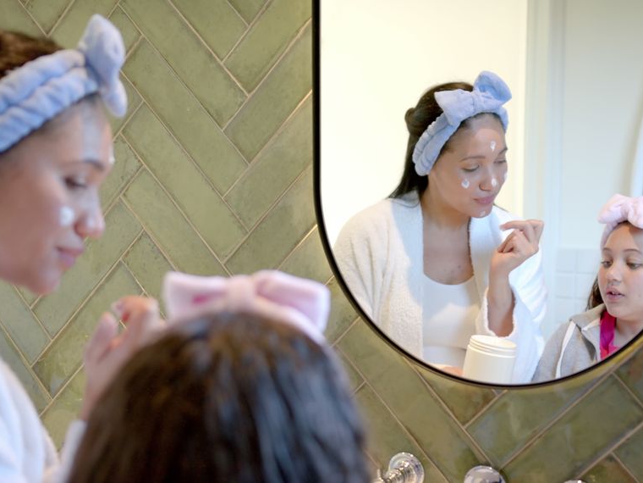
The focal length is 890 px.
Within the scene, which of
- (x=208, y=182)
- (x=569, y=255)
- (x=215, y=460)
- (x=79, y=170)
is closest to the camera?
(x=215, y=460)

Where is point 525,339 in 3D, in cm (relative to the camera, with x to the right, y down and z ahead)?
(29, 14, 125)

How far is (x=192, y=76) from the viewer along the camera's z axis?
1517 millimetres

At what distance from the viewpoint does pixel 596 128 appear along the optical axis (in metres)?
1.19

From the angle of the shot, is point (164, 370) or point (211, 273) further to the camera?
point (211, 273)

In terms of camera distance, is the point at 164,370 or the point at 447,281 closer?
the point at 164,370

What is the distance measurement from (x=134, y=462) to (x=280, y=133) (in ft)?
3.41

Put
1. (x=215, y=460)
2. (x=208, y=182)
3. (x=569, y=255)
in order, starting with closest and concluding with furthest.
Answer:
1. (x=215, y=460)
2. (x=569, y=255)
3. (x=208, y=182)

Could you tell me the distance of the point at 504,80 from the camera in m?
1.25

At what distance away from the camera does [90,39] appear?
32.6 inches

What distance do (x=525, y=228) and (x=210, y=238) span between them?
21.5 inches

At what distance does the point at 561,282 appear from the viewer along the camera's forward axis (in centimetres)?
123

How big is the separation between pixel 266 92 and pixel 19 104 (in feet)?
2.31

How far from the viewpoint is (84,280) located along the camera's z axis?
1632mm

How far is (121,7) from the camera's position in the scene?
5.14 ft

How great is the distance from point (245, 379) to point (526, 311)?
87 cm

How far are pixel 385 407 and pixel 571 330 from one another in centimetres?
32

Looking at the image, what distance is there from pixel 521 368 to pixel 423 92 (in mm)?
422

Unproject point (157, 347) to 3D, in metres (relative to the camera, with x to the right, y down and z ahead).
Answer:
(-0.09, 0.06, 0.47)

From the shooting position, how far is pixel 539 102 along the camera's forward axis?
48.1 inches

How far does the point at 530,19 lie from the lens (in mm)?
1234

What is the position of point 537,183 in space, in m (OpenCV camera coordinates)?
(0.30, -0.08, 1.23)

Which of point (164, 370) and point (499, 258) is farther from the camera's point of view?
point (499, 258)
